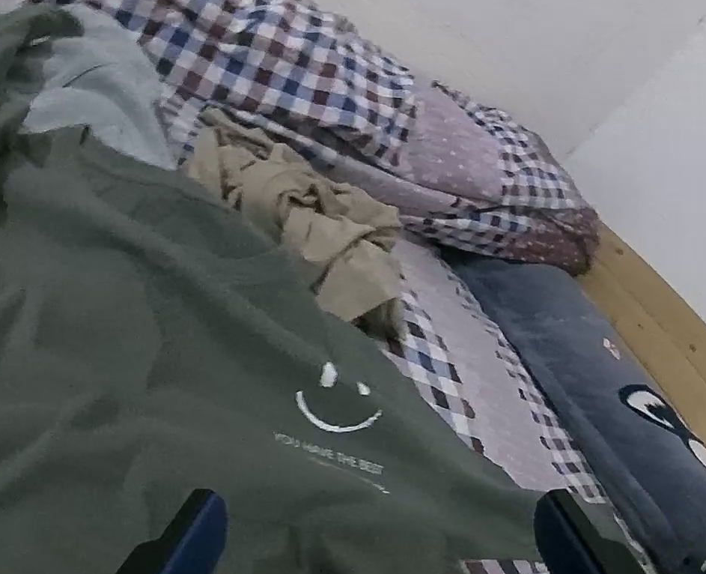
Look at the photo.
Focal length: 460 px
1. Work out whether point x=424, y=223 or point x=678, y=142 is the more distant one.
Point x=678, y=142.
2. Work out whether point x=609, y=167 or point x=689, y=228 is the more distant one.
Point x=609, y=167.
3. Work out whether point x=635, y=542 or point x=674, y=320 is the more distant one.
Point x=674, y=320.
